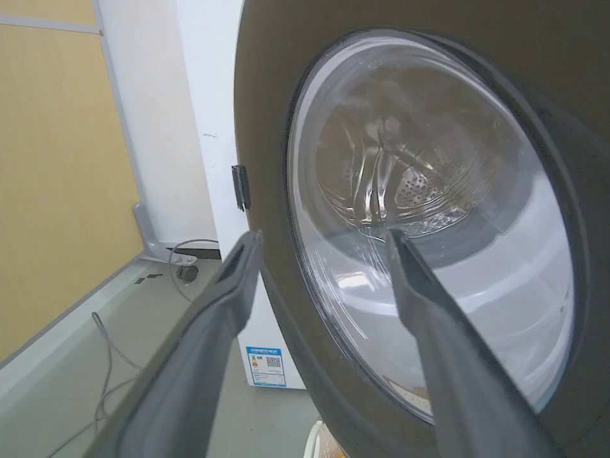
- depth to the surface at (108, 331): 0.896 meters.
- the surface at (2, 318) camera depth: 0.714 meters.
- dist the surface at (133, 174) to the surface at (141, 131): 0.141 meters.
- the surface at (39, 63) or the surface at (133, 174) in front: The surface at (39, 63).
